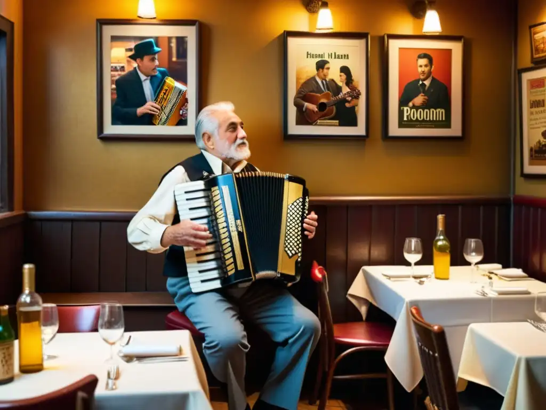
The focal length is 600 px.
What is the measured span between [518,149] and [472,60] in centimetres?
62

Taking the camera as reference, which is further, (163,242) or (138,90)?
(138,90)

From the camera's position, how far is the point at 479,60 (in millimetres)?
3723

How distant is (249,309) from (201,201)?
624 mm

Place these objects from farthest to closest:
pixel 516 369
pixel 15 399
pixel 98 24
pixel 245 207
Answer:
pixel 98 24 → pixel 245 207 → pixel 516 369 → pixel 15 399

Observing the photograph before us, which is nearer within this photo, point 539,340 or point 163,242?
point 539,340

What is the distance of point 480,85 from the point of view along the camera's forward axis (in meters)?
3.73

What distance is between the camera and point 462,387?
2381mm

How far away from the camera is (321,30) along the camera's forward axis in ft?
11.5

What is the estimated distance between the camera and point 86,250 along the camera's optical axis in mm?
3469

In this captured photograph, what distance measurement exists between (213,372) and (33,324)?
1.15 m

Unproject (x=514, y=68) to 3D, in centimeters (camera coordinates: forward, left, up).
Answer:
(371, -150, 85)

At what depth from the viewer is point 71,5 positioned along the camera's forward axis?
3.43 m

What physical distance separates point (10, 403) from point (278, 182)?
1.72 meters

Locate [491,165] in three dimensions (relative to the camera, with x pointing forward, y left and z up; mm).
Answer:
(3766, -1377, 251)

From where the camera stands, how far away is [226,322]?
2.69 m

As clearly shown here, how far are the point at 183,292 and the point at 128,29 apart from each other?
1.58m

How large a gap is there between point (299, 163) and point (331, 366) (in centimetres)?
125

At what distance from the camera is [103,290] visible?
11.4 ft

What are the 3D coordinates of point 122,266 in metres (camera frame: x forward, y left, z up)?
(3.49, 0.88, -0.36)

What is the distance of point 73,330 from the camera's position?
221 centimetres

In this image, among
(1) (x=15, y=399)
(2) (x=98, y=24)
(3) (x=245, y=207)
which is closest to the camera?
(1) (x=15, y=399)

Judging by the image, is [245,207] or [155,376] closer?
[155,376]
